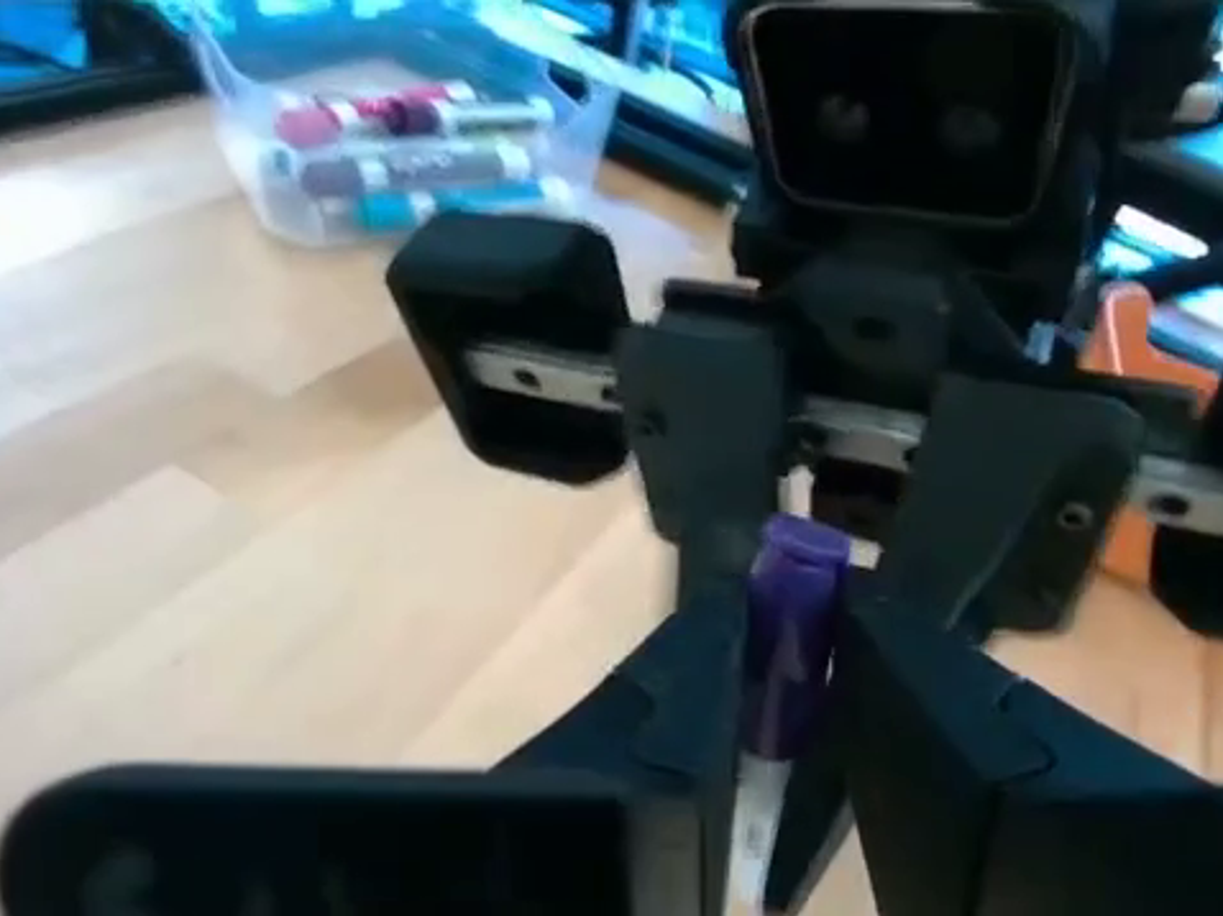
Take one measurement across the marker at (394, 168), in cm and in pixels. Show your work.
Actual size ≈ 12.1 cm
Edges: (300, 178), (530, 156)
Size in the image = √((530 - 300)² + (178 - 156)²) = 231 px
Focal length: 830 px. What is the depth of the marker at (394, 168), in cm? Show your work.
Depth = focal length · actual size / size in the image = 830 · 12.1 / 231 = 43.5 cm
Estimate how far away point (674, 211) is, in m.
0.541
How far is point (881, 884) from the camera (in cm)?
7.5
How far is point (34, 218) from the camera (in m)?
0.381
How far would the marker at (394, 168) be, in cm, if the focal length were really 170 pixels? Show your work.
Depth = focal length · actual size / size in the image = 170 · 12.1 / 231 = 8.9 cm
